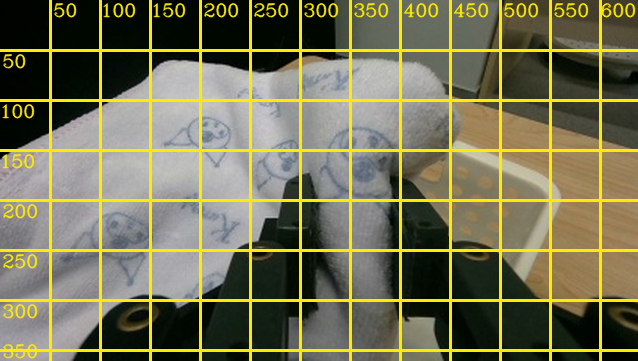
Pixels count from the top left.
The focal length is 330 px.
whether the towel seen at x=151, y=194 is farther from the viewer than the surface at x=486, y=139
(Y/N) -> N
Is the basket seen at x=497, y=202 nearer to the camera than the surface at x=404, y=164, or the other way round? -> the surface at x=404, y=164
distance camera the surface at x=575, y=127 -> 1.179 m, roughly.
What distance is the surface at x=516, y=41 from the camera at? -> Its depth is about 1.328 m.
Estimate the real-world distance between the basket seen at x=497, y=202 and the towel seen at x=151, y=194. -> Just about 0.190 m.
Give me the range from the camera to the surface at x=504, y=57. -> The camera is 1.301 m from the surface at x=504, y=57.
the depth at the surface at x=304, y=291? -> I'd say 0.077 m.
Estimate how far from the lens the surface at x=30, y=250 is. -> Roughly 0.103 m from the viewpoint.
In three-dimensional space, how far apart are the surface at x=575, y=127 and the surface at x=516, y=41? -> Best guess: 0.422 m.
